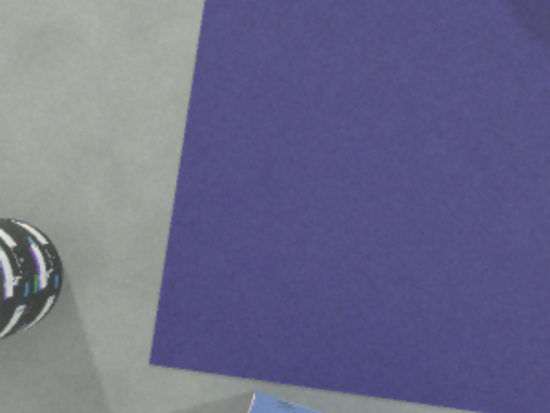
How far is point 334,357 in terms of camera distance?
0.580 metres

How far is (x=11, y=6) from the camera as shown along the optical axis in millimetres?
586

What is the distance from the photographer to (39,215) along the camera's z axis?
583 mm

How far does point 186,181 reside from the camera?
0.582 m

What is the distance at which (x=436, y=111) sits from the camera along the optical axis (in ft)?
1.917

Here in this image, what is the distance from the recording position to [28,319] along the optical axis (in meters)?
0.523

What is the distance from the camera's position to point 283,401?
0.575m

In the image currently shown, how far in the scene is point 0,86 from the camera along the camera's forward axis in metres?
0.585

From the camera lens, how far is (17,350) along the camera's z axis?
581mm
